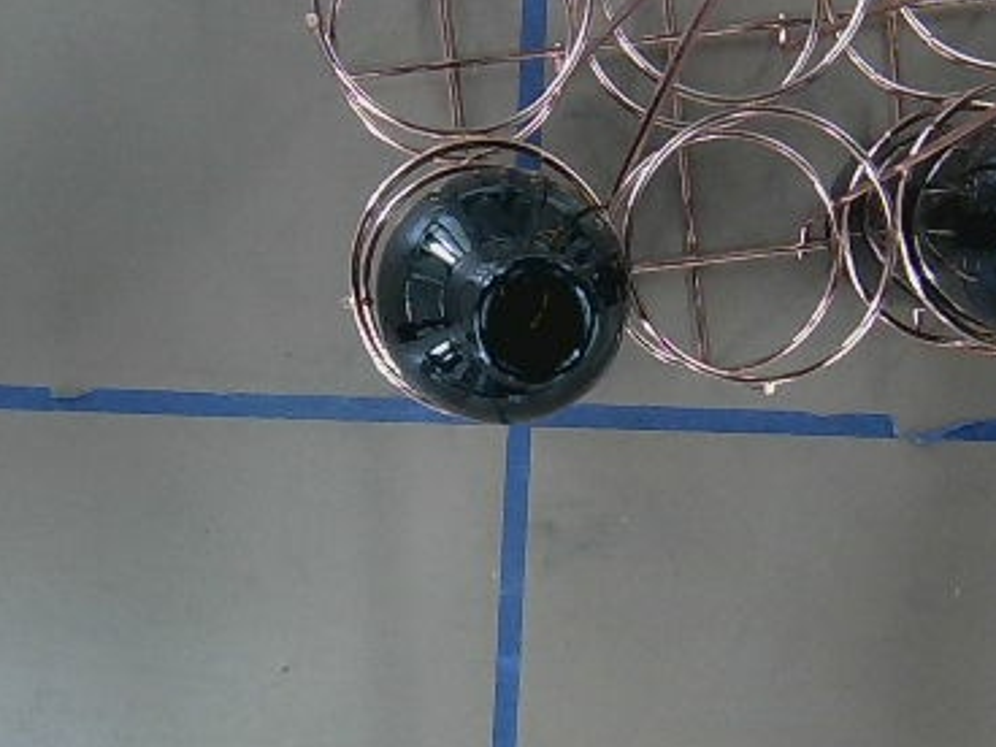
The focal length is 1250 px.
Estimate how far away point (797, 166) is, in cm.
49.6
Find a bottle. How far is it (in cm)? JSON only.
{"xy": [504, 266], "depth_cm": 24.9}
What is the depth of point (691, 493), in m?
0.511
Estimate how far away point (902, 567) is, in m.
0.516
